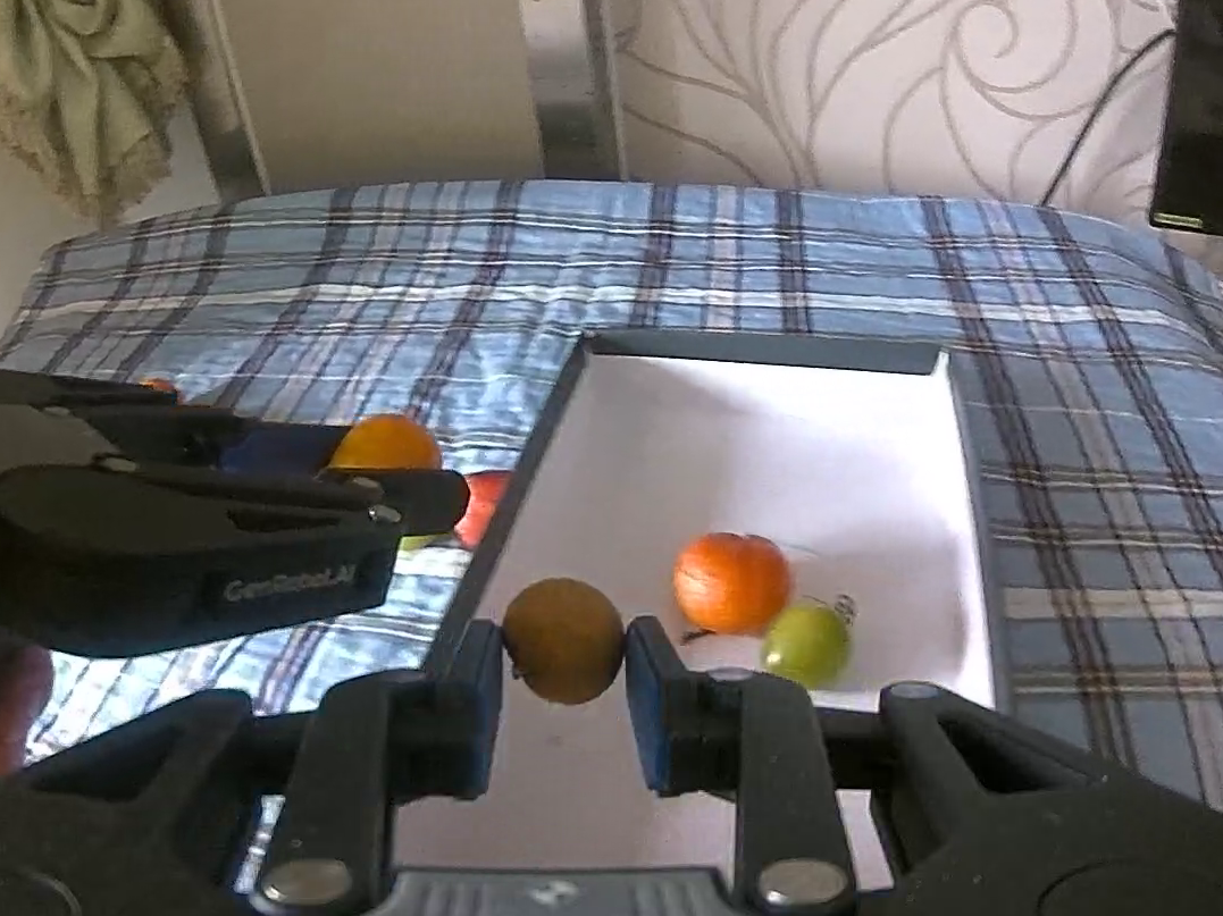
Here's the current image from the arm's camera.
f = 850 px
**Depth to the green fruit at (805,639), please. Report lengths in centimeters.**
25.3 cm.

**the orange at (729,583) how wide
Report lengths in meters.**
0.040 m.

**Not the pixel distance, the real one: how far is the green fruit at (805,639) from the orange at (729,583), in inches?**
1.3 in.

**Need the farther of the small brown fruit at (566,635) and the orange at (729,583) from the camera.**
The orange.

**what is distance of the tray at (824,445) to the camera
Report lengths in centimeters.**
36.2 cm.

